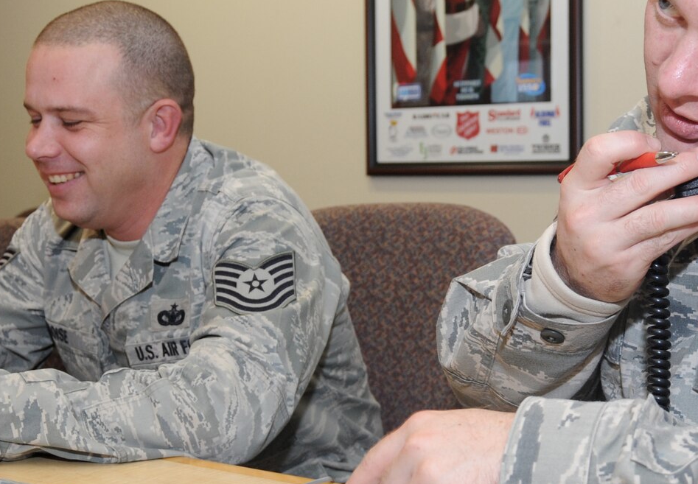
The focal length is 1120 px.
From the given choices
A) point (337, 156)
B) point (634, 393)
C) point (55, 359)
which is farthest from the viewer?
point (337, 156)

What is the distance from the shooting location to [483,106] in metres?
2.85

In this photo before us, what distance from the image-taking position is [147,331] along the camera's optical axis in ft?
6.24

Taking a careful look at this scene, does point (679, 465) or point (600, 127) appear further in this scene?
point (600, 127)

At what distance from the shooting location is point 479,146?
9.40 feet

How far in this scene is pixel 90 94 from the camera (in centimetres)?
194

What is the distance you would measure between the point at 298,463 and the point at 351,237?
412 mm

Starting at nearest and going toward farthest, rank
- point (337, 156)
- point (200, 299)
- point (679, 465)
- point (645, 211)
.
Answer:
point (679, 465)
point (645, 211)
point (200, 299)
point (337, 156)

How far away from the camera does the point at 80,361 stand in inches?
81.6

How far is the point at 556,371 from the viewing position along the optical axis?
3.97 feet

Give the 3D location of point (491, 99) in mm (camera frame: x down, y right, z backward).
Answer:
(-361, 362, -2831)

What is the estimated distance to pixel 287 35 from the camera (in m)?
3.34

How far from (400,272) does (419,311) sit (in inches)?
3.1

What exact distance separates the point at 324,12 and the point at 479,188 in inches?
29.1

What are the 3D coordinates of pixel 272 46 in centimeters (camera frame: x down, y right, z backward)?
(-58, -23, -339)

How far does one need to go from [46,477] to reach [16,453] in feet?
0.38

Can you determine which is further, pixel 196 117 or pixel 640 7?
pixel 196 117

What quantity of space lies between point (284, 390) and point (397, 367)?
1.31 ft

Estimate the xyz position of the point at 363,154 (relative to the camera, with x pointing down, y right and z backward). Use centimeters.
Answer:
(-25, 4, -316)

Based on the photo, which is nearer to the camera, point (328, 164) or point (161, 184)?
point (161, 184)

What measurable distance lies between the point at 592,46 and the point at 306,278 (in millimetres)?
1224

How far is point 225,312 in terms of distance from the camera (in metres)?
1.70

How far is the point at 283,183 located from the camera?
76.3 inches
